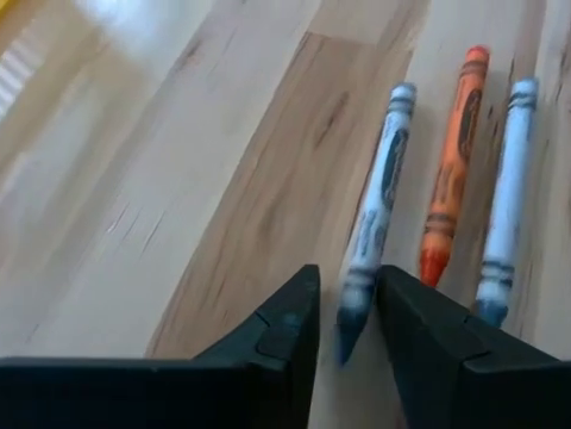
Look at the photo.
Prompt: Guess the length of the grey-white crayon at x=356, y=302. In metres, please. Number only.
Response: 0.091

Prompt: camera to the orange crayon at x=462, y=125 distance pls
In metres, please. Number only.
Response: 0.123

